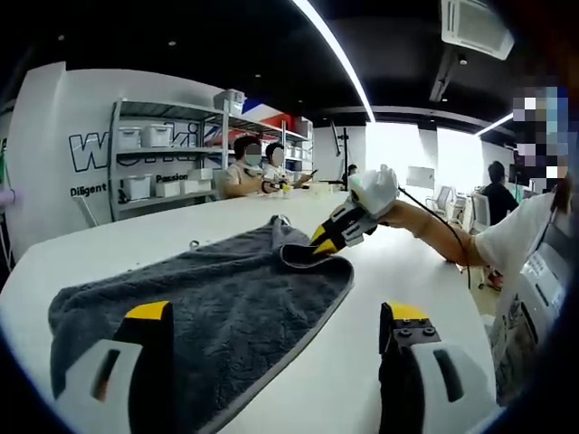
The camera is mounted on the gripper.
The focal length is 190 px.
Please compare pixel (223,278) and pixel (207,221) and say which is nearer to the camera.
Between pixel (223,278) and pixel (207,221), the lens is nearest to pixel (223,278).

how far apart pixel (223,278) and the white tabletop seen at (398,271)
Report lengths in cm.
From pixel (223,278) to the white tabletop seen at (398,271) it is 32.3 cm.

farther from camera: pixel (214,358) than the white tabletop seen at (398,271)?
No

